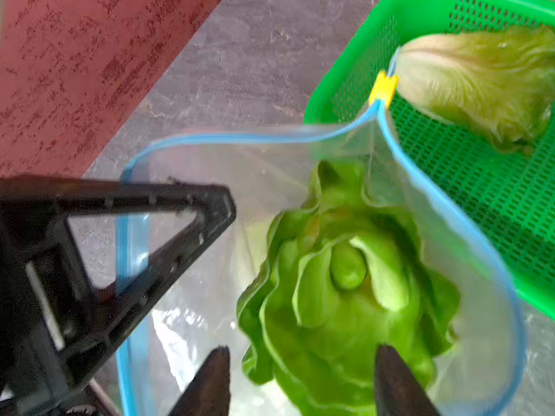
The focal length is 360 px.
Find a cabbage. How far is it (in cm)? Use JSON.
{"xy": [484, 81], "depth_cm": 36.2}
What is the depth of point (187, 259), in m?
0.142
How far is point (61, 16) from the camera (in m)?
0.482
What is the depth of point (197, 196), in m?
0.143
